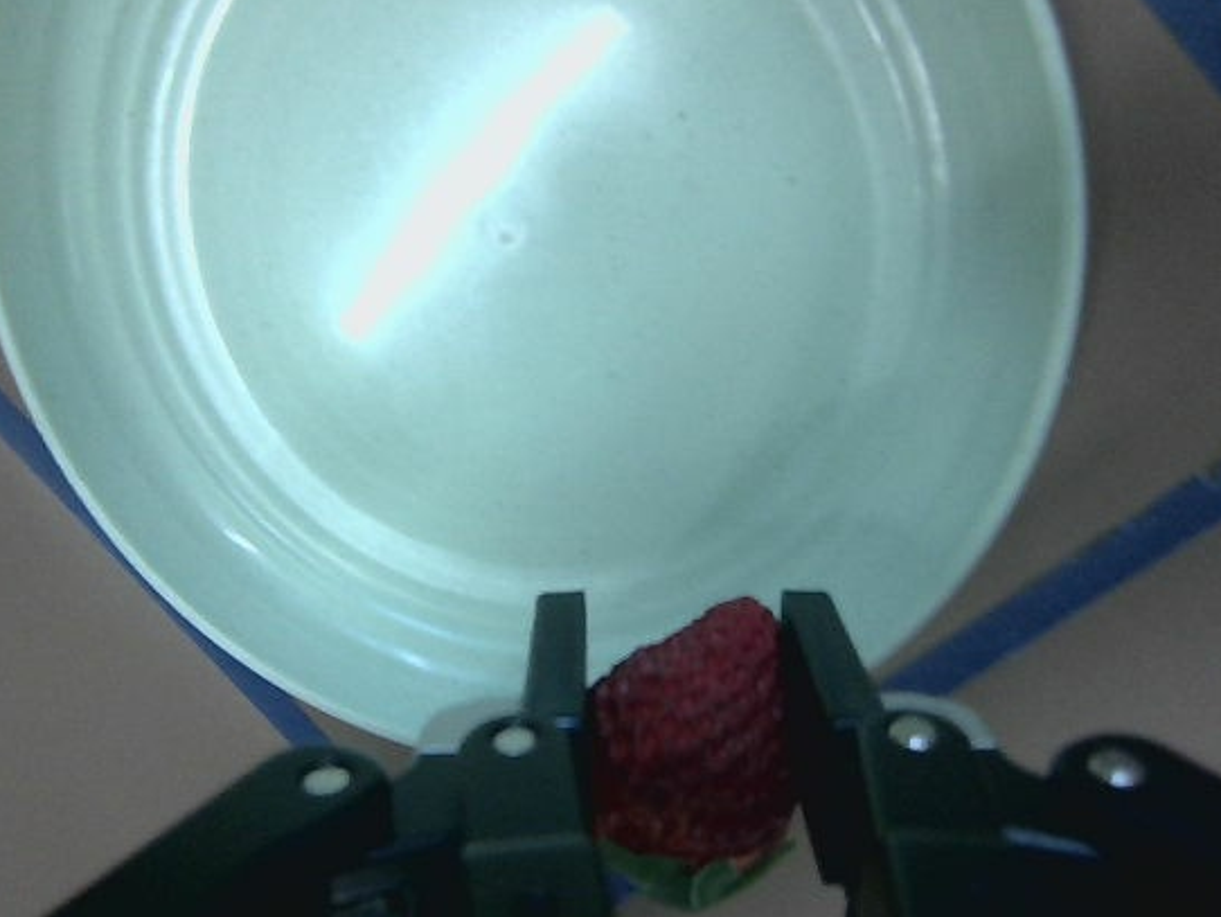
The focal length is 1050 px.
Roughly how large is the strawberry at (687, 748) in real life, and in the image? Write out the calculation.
True span ≈ 3.3 cm
Edges: (678, 632), (701, 904)
Span in pixels = √((701 − 678)² + (904 − 632)²) = 273 px
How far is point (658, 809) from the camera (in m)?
0.100
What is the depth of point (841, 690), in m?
0.120
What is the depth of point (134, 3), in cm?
19.6
